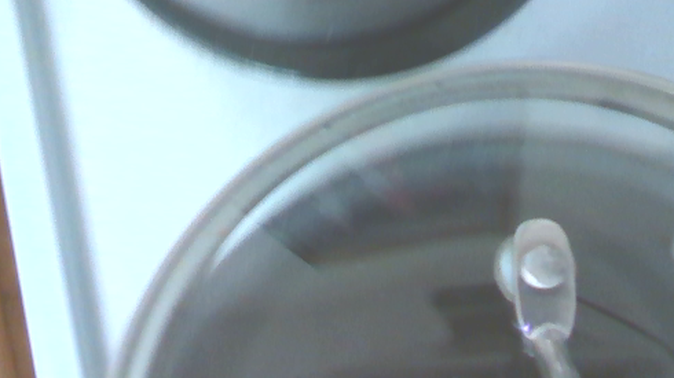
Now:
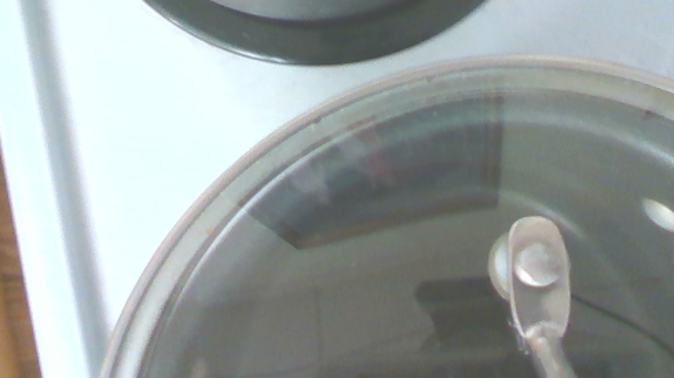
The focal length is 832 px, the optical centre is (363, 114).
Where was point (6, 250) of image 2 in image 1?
[3, 267]
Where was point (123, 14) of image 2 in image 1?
[125, 25]
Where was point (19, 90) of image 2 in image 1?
[18, 102]
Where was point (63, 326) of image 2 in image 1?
[59, 347]
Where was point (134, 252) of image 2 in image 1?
[132, 273]
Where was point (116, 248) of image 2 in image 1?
[114, 268]
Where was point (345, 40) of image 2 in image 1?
[356, 57]
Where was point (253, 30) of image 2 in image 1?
[260, 45]
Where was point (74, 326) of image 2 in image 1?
[71, 348]
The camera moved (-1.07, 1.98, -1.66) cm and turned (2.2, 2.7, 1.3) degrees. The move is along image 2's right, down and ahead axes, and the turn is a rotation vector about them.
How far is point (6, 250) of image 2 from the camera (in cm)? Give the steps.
In image 1: (3, 267)
Lens distortion: small
Corrected for the turn = (3, 267) rotated by (-2.2, -2.7, -1.3) degrees = (-44, 313)
Shift in y = 313 - 250 = 63 px
Pixels from centre = 313 - 114 = 199 px
Depth = (focal length × move down - pixels from centre × move ahead) / shift = (832 × 1.98 - 199 × (-1.66)) / 63 = (1647.36 - (-330.34)) / 63 = 1977.7 / 63 = 31.4 cm
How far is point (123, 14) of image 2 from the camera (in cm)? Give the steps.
In image 1: (125, 25)
Lens distortion: small
Corrected for the turn = (125, 25) rotated by (-2.2, -2.7, -1.3) degrees = (81, 62)
Shift in y = 62 - 14 = 48 px
Pixels from centre = 62 - 114 = -52 px
Depth = (focal length × move down - pixels from centre × move ahead) / shift = (832 × 1.98 - (-52) × (-1.66)) / 48 = (1647.36 - 86.32) / 48 = 1561.04 / 48 = 32.5 cm
